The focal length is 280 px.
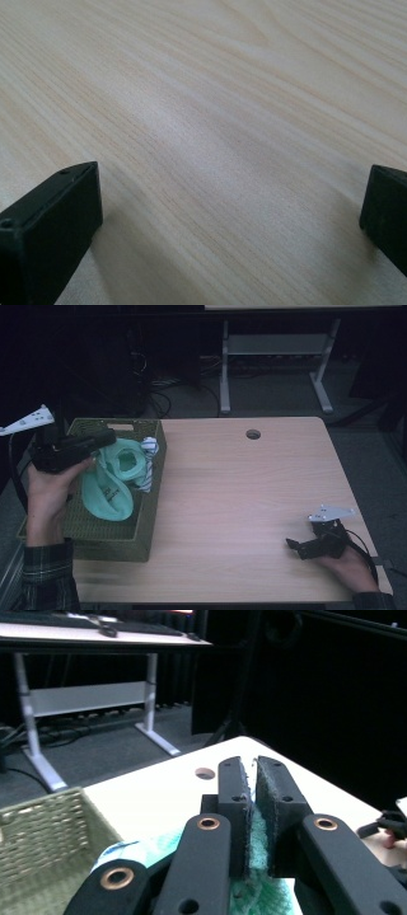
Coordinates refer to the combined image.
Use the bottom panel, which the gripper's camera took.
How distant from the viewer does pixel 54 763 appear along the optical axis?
1703 mm

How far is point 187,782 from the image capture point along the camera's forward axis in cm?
59.4

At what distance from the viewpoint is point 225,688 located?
1814 mm

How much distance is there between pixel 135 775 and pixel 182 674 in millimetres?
2192

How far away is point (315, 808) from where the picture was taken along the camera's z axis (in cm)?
58.4

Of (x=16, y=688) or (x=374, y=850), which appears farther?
(x=16, y=688)

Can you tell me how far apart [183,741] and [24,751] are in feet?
3.328

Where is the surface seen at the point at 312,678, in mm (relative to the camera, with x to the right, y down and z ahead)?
(579, -449, 1421)

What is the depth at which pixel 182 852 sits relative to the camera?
0.061m

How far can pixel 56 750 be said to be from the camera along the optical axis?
5.953 ft

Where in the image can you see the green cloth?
(260, 845)

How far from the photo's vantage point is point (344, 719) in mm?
1325

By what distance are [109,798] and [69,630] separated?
111.9 centimetres

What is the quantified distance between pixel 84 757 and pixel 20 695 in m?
0.475

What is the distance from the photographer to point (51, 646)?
1.121 meters

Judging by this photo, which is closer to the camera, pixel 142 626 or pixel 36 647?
pixel 36 647

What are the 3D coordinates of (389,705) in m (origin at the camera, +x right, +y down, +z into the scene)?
(0.814, -0.247, 1.138)

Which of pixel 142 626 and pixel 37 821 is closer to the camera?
pixel 37 821
